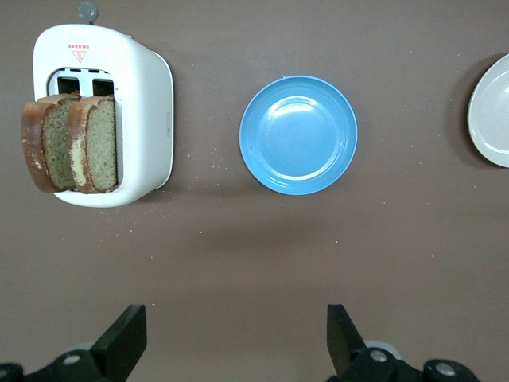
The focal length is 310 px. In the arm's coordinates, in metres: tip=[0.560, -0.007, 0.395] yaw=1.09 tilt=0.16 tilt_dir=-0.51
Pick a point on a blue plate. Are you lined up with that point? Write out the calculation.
Blue plate: pixel (299, 123)
Going straight down, the gripper lands at: (252, 173)
Error right in the image ≈ 0.082 m
Error up in the image ≈ 0.085 m
Image right, in the arm's axes = (cos(yaw), sin(yaw)) = (cos(1.09), sin(1.09)) = (0.462, 0.887)
Image up, in the arm's axes = (-sin(yaw), cos(yaw)) = (-0.887, 0.462)
Move = error right * image right + error up * image up = 0.082 * (0.462, 0.887) + 0.085 * (-0.887, 0.462) = (-0.038, 0.112) m
Target = tip + move = (0.560, -0.007) + (-0.038, 0.112) = (0.522, 0.105) m
Distance to move = sqrt((-0.038)^2 + 0.112^2) = 0.118 m
Lined up (within 0.02 m)? 0.118 >= 0.02, so no
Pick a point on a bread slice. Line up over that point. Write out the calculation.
Bread slice: pixel (44, 115)
Going straight down, the gripper lands at: (252, 173)
Error right in the image ≈ -0.203 m
Error up in the image ≈ 0.105 m
Image right, in the arm's axes = (cos(yaw), sin(yaw)) = (cos(1.09), sin(1.09)) = (0.462, 0.887)
Image up, in the arm's axes = (-sin(yaw), cos(yaw)) = (-0.887, 0.462)
Move = error right * image right + error up * image up = -0.203 * (0.462, 0.887) + 0.105 * (-0.887, 0.462) = (-0.187, -0.132) m
Target = tip + move = (0.560, -0.007) + (-0.187, -0.132) = (0.373, -0.139) m
Distance to move = sqrt((-0.187)^2 + (-0.132)^2) = 0.229 m
Lined up before moving (within 0.02 m)? 0.229 >= 0.02, so no
